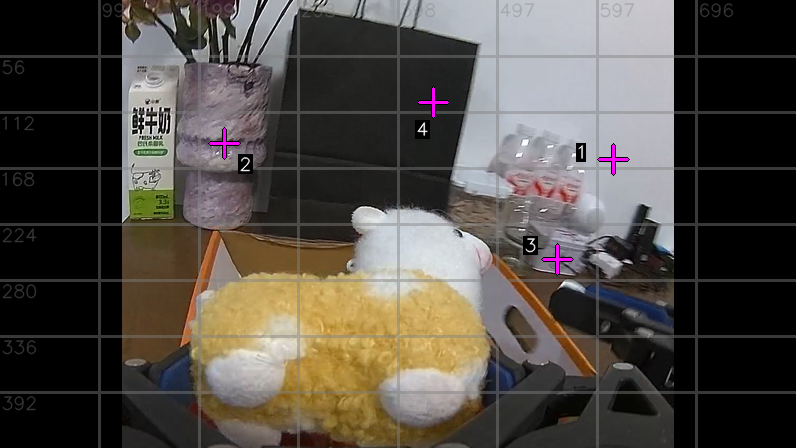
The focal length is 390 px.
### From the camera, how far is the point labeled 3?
The range from the camera to the point labeled 3 is 652 mm.

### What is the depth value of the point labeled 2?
Measured from the camera, the point labeled 2 is 474 mm away.

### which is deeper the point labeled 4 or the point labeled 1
Between the point labeled 4 and the point labeled 1, the one lying at greater depth is the point labeled 1.

